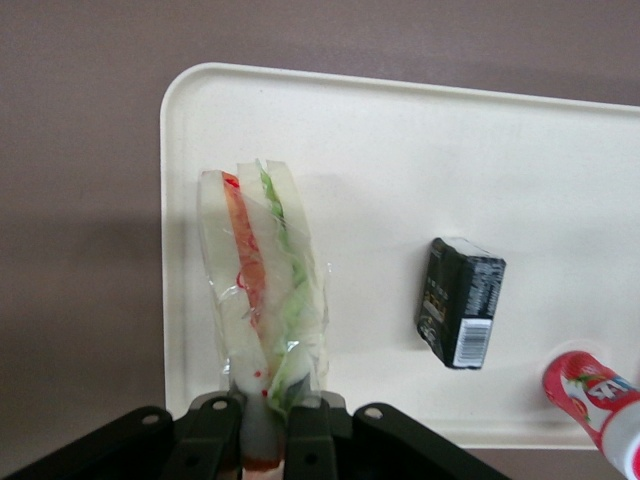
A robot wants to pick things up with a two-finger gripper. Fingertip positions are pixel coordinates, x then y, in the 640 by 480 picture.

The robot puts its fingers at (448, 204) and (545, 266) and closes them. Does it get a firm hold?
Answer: No

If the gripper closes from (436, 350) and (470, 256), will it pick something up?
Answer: No

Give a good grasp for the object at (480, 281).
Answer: [[407, 261], [500, 322]]

